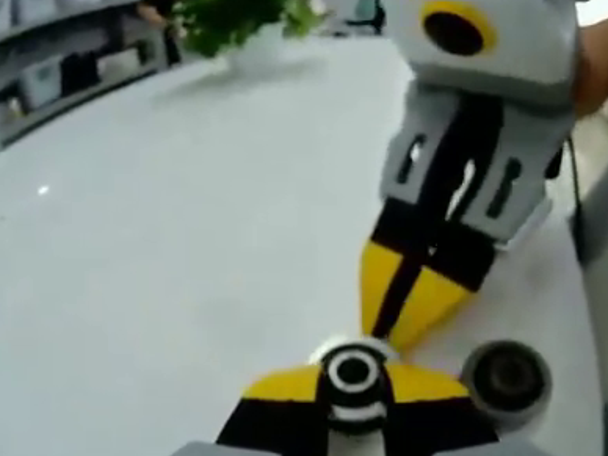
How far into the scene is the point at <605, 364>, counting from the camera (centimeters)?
~12.0 cm.
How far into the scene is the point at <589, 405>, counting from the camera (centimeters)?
~9.8 cm.
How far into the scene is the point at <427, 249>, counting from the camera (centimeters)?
~14.3 cm.
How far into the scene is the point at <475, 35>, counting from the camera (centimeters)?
~9.0 cm.
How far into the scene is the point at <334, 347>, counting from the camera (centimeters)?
~13.8 cm.
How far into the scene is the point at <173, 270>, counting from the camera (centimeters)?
~21.7 cm.
